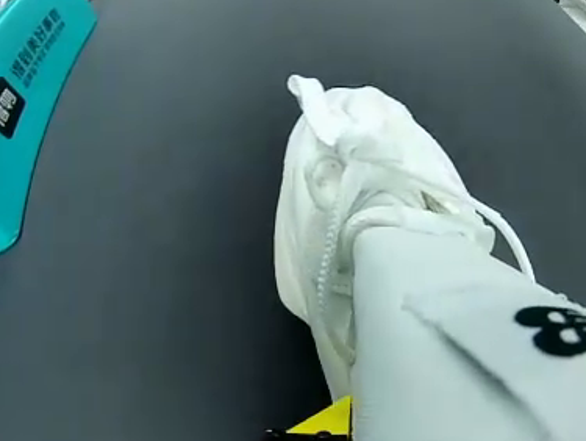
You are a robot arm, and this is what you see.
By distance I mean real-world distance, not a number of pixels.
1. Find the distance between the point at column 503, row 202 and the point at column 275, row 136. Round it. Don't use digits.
Sixteen centimetres
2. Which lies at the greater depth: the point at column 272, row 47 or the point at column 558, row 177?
The point at column 272, row 47
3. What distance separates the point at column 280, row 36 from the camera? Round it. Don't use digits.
Twenty-eight centimetres
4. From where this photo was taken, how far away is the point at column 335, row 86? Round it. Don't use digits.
Twenty-four centimetres
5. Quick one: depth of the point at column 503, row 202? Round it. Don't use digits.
Nineteen centimetres
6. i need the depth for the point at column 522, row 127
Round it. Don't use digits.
Twenty-one centimetres
